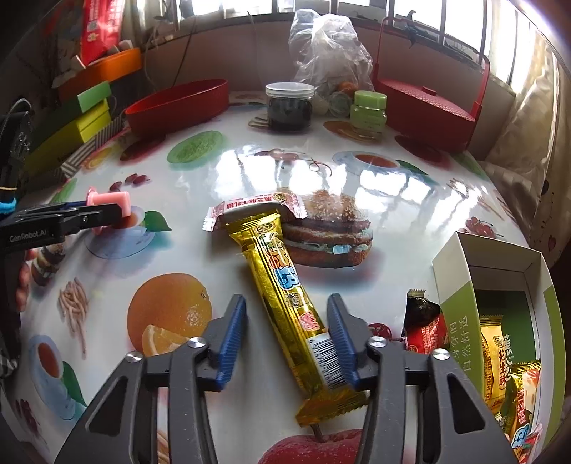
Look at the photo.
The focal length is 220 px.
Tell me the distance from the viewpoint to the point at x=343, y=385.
8.0cm
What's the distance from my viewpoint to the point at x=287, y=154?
23.4cm
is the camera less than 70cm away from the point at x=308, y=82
yes
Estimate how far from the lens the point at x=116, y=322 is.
11.5cm
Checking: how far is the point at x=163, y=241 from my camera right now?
15.9cm
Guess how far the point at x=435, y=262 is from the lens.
13.8cm
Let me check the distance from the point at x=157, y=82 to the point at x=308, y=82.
48.7cm
